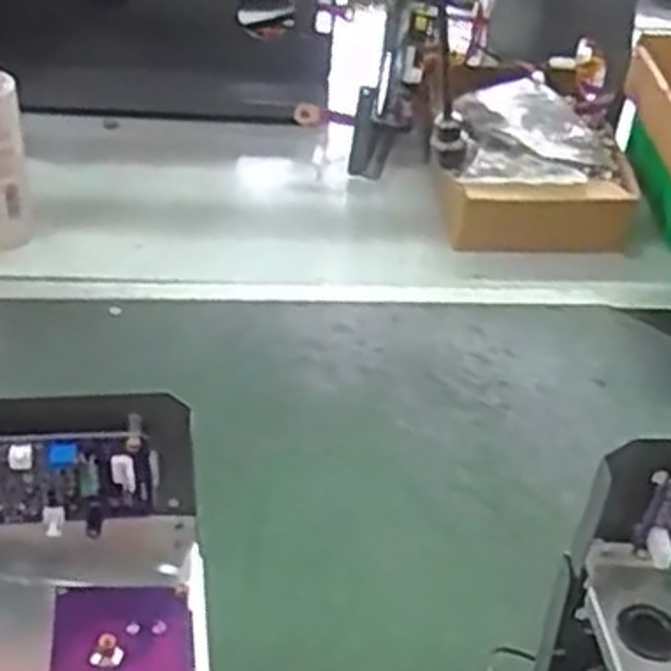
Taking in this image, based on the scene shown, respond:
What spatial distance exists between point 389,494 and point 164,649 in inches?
10.02

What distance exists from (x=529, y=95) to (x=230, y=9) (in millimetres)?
305

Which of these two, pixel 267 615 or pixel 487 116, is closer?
pixel 267 615

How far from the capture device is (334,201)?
3.093ft

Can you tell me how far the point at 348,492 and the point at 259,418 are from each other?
8.5cm

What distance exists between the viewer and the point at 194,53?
1028 mm

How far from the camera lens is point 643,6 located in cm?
125.0

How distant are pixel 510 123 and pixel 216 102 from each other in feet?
1.03

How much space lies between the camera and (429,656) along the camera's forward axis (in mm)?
551

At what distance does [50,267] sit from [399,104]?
360mm

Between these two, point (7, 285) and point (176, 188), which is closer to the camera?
point (7, 285)

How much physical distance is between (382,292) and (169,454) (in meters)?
0.40

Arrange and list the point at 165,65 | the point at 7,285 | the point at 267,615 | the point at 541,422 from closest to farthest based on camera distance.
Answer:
the point at 267,615 < the point at 541,422 < the point at 7,285 < the point at 165,65

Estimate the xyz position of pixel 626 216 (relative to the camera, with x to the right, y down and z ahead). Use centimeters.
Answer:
(22.6, -9.2, 84.3)

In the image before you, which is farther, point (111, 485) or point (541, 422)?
point (541, 422)

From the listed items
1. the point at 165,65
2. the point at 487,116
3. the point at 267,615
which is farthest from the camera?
the point at 165,65

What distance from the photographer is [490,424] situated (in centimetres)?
69.2

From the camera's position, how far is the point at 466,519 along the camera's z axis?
62.7 centimetres

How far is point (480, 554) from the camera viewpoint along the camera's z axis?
604 millimetres

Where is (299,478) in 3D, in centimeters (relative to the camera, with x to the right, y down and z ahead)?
(-2.2, 8.8, 65.1)

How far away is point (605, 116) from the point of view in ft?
3.10

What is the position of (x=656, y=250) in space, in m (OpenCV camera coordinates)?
(0.254, -0.067, 0.860)

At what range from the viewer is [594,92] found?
37.89 inches
